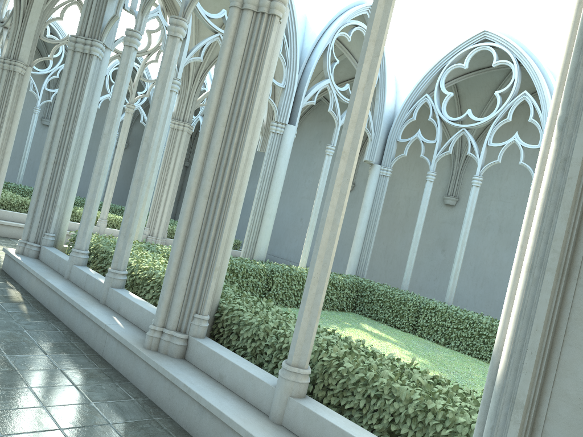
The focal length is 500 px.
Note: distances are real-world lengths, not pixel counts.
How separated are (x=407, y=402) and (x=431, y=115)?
36.2ft

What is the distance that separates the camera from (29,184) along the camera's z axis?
79.2 ft

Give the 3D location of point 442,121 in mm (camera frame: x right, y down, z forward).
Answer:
(5174, -3323, 17283)

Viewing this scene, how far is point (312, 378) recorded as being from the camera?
4327 millimetres

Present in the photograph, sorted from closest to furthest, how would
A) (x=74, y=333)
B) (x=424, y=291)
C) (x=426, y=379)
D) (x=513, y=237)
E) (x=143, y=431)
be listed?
1. (x=143, y=431)
2. (x=426, y=379)
3. (x=74, y=333)
4. (x=513, y=237)
5. (x=424, y=291)

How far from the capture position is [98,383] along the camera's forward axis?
4.71m

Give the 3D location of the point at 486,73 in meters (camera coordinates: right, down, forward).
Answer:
(5.87, -4.38, 15.19)

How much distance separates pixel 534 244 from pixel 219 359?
287 cm

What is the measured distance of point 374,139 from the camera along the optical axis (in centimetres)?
1377

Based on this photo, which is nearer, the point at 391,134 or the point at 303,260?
the point at 303,260

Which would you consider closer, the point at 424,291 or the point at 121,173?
the point at 424,291

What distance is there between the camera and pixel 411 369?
4463mm

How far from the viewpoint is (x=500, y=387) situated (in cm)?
269

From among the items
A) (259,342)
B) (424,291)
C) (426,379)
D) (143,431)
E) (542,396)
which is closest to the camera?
(542,396)

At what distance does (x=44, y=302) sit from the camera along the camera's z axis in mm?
6889

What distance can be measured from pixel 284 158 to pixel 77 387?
770 centimetres

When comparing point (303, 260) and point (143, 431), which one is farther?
point (303, 260)

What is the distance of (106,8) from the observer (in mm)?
8335

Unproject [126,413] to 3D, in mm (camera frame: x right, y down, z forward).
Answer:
(-1383, 1631, 4223)

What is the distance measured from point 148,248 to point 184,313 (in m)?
3.93

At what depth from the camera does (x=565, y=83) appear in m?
2.84

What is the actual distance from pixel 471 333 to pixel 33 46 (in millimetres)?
11999

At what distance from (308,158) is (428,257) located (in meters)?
7.61
